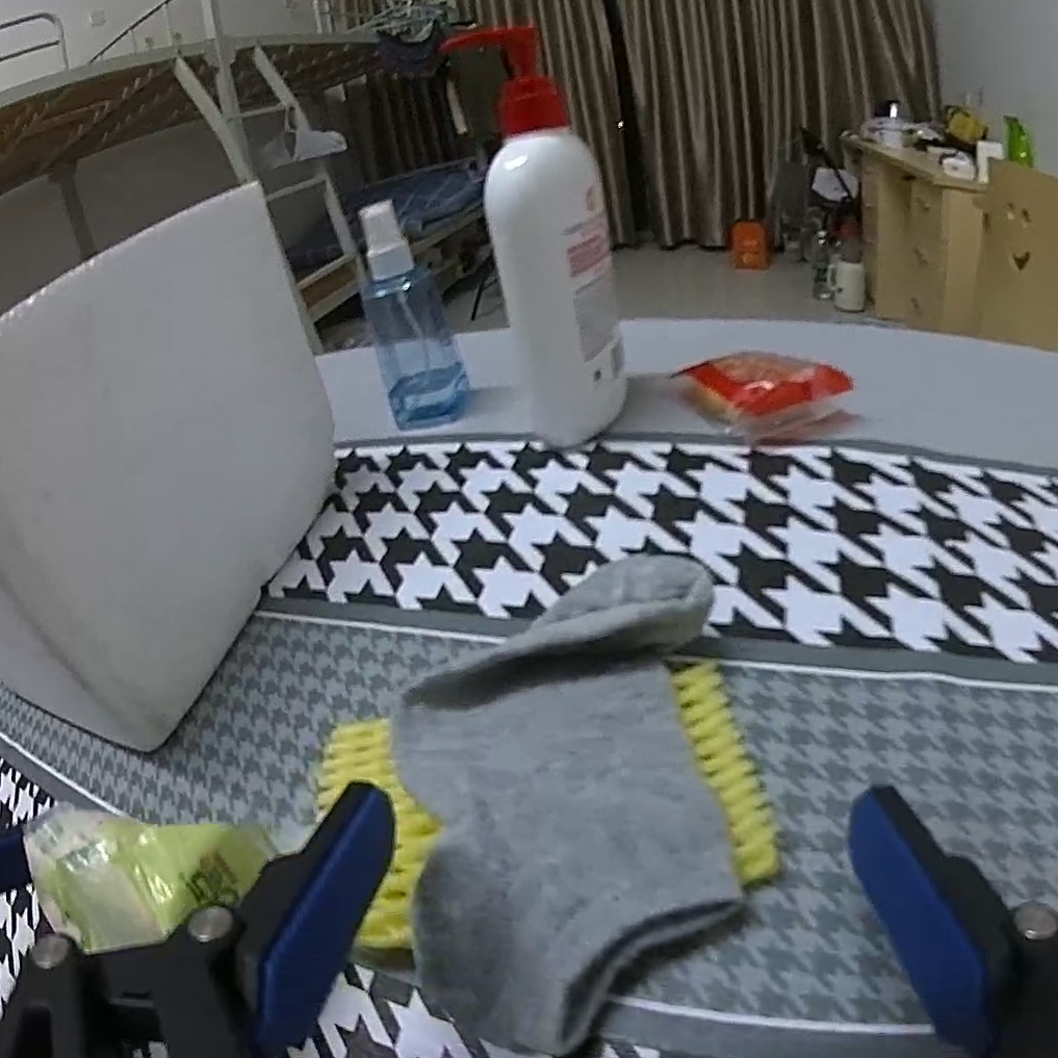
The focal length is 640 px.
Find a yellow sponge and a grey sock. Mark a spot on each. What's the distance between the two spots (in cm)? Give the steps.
Yellow sponge: pixel (724, 773), depth ≈ 16.1 cm
Grey sock: pixel (558, 815), depth ≈ 14.9 cm
Difference in the image plane ≈ 4.3 cm
Depth difference = 16.1 - 14.9 = 1.2 cm
Total distance = √(difference in the image plane² + depth difference²) = √(4.3² + 1.2²) = 4.5 cm
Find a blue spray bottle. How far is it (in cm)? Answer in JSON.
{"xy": [412, 336], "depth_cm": 30.3}
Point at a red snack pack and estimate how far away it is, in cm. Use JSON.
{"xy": [766, 388], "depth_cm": 27.0}
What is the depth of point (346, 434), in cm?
34.6
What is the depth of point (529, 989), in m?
0.12
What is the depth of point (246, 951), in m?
0.06
